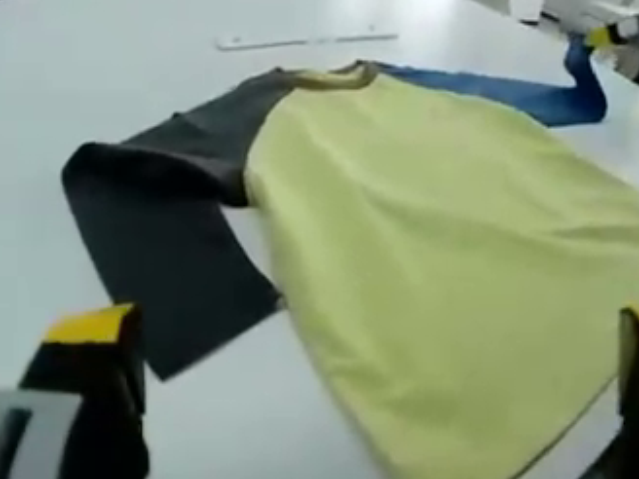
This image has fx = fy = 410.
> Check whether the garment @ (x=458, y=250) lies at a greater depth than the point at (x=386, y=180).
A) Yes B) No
B)
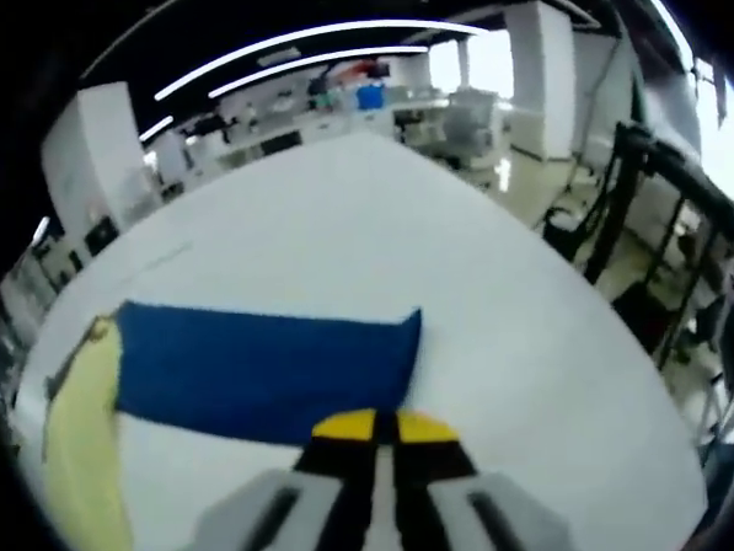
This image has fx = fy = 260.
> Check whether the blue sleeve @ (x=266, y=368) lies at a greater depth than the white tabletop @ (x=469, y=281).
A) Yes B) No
B)
